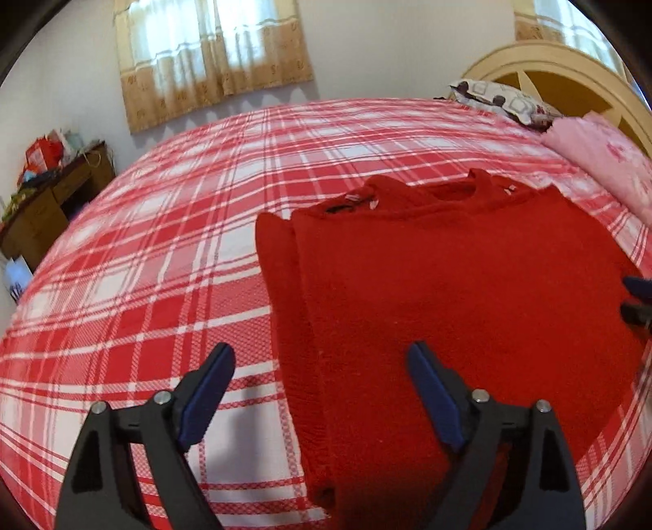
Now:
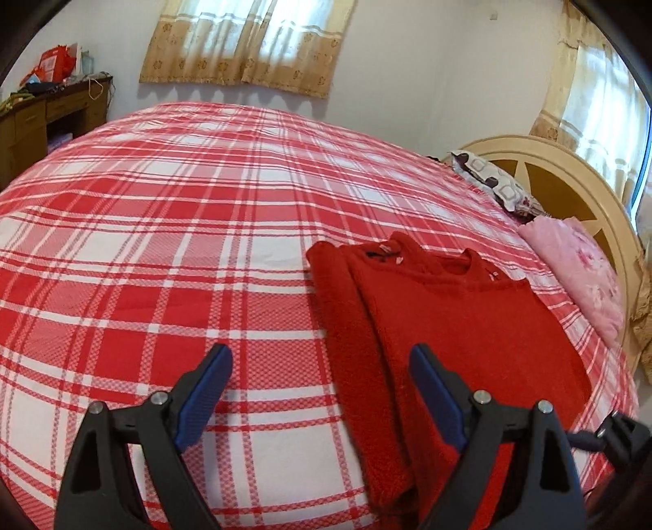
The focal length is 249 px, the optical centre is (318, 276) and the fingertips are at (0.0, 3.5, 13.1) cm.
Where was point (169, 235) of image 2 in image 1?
[156, 258]
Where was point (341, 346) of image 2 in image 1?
[281, 317]
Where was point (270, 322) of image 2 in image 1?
[230, 307]
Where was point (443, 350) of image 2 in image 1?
[437, 294]
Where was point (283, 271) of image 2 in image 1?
[246, 256]
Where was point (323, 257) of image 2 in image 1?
[263, 230]
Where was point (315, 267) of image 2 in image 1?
[258, 243]
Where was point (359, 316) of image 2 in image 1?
[304, 280]
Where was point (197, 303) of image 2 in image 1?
[172, 307]
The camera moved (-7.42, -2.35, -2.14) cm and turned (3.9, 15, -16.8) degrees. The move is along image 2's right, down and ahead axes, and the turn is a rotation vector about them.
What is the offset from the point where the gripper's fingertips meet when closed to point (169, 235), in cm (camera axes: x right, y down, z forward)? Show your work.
In image 1: (156, 258)
Lens distortion: too large to triangulate
Depth by eye ≈ 19.2 cm
Right of the camera ≈ -13.3 cm
Down from the camera ≈ -3.8 cm
Offset = (right, down, depth) - fingertips = (-13.3, -3.8, 19.2) - (0.0, 3.5, 13.1) = (-13.3, -7.3, 6.1) cm
Is that point where the fingertips would close? no
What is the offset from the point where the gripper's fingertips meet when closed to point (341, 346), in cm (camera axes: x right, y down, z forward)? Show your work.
In image 1: (281, 317)
Lens distortion: small
With the camera's turn undone = (281, 317) rotated by (-3.9, -15, 16.8) degrees = (196, 315)
Disparity in x = 196 - 341 = -145 px
Pixels from centre = 196 - 318 = -122 px
Depth = (focal length × move right - pixels from centre × move ahead) / disparity = (249 × (-7.42) - (-122) × (-2.14)) / (-145) = (-1847.58 - 261.08) / (-145) = -2108.66 / (-145) = 14.5 cm
Right of the camera = (x - centre x) × depth / focal length = (341 - 318) × 14.5 / 249 = 1.3 cm
Down from the camera = (y - centre y) × depth / focal length = (346 - 276) × 14.5 / 249 = 4.1 cm
Offset = (right, down, depth) - fingertips = (1.3, 4.1, 14.5) - (0.0, 3.5, 13.1) = (1.3, 0.6, 1.4) cm
Is that point where the fingertips would close? maybe
